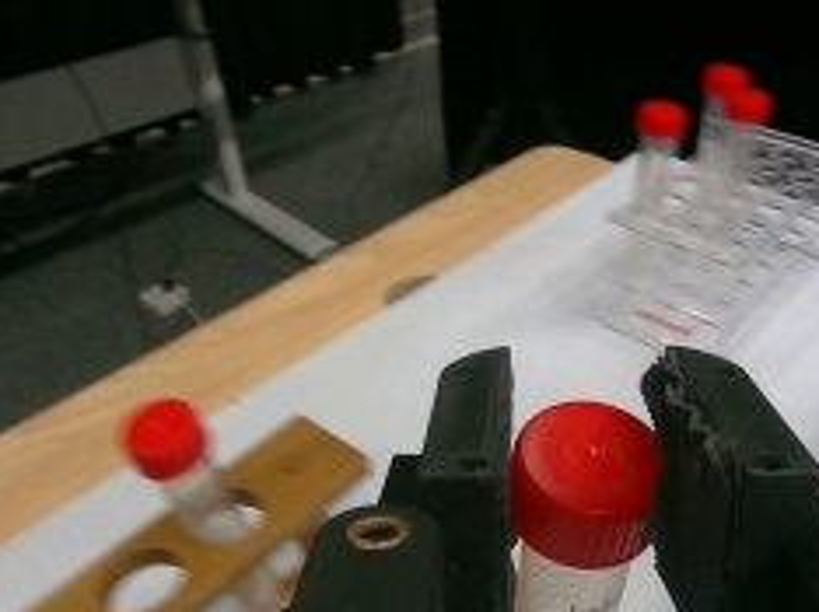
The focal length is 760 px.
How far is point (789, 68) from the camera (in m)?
1.06
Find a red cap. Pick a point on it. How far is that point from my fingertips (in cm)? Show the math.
Where the fingertips would meet: pixel (579, 440), depth ~ 11.4 cm
Red cap: pixel (582, 466), depth ~ 8.7 cm
Ahead = object depth - fingertip depth = 8.7 - 11.4 = -2.7 cm
Right of the fingertips ~ -0.2 cm
Down from the fingertips ~ 0.1 cm
Straight-line distance = sqrt(ahead**2 + right**2 + down**2) = sqrt((-2.7)**2 + (-0.2)**2 + 0.1**2) = 2.7 cm
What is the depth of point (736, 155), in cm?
40.7
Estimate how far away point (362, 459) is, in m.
0.25
